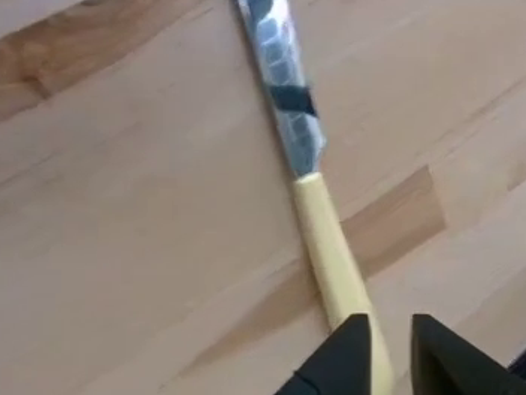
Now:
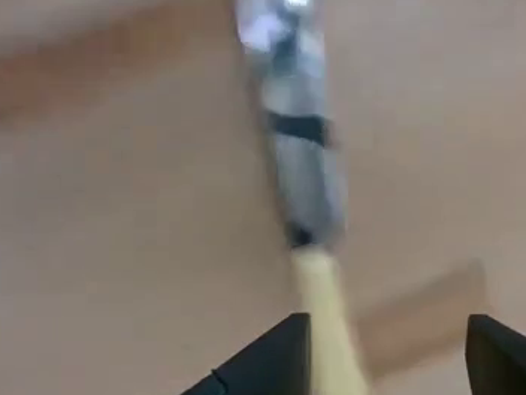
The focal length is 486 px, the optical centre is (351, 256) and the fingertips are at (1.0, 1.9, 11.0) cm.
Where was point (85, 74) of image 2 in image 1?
[112, 37]
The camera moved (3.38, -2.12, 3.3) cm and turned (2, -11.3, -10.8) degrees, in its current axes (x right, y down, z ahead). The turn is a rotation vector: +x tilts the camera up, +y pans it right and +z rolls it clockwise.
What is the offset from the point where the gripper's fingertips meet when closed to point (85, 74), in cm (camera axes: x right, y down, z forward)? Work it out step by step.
Same point in image 1: (112, 37)
Lens distortion: small
With the camera's turn undone = (112, 37) rotated by (-2, 11.3, 10.8) degrees = (263, 41)
Parallax in x = 263 - 85 = 178 px
Pixels from centre = 263 - 351 = -88 px
Depth = (focal length * move right - pixels from centre * move ahead) / parallax = (486 * 3.38 - (-88) * 3.3) / 178 = (1642.68 - (-290.4)) / 178 = 1933.08 / 178 = 10.9 cm
Right of the camera = (x - centre x) * depth / focal length = (85 - 351) * 10.9 / 486 = -6.0 cm
Down from the camera = (y - centre y) * depth / focal length = (74 - 256) * 10.9 / 486 = -4.1 cm
Offset = (right, down, depth) - fingertips = (-6.0, -4.1, 10.9) - (1.0, 1.9, 11.0) = (-7.0, -6.0, -0.1) cm
Would the fingertips close on that exact spot? no
